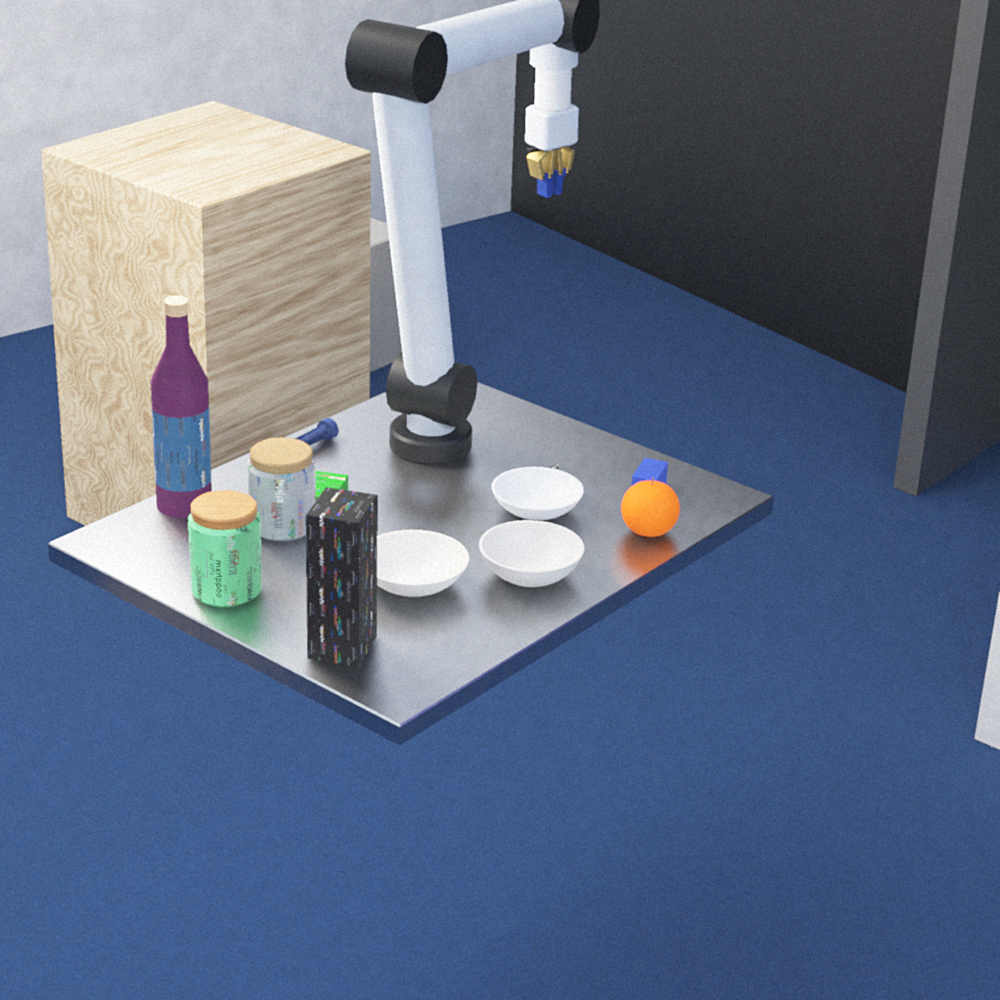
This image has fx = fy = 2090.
If I'm looking through this camera, how far away is the bowl at (418,562)?
Options: 8.9 ft | 19.5 ft
-> 8.9 ft
Work out how far the bowl at (418,562) is from the jar at (225,548).
Options: 0.9 ft | 0.3 ft | 0.5 ft | 1.7 ft
-> 0.9 ft
Roughly how much farther back than pixel (544,613) is pixel (925,801)?
Options: 3.6 ft | 5.8 ft | 2.2 ft
-> 3.6 ft
distance camera the jar at (225,548)
Options: 8.4 ft | 3.9 ft
-> 8.4 ft
